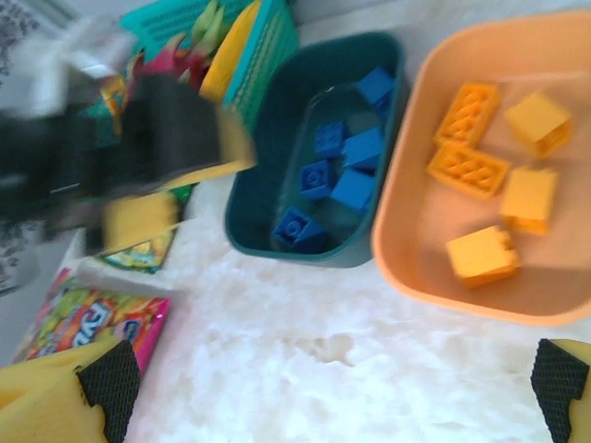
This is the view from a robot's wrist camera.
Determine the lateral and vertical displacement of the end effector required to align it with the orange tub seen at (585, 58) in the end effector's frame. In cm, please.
right by 20.8 centimetres; up by 3.4 centimetres
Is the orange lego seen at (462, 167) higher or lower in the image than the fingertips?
higher
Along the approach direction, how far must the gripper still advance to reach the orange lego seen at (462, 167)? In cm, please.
26.4 centimetres
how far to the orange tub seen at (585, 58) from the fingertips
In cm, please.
35.8 centimetres
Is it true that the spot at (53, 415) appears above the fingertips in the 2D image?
no
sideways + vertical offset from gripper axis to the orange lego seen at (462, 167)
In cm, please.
right by 11.0 centimetres; down by 5.4 centimetres
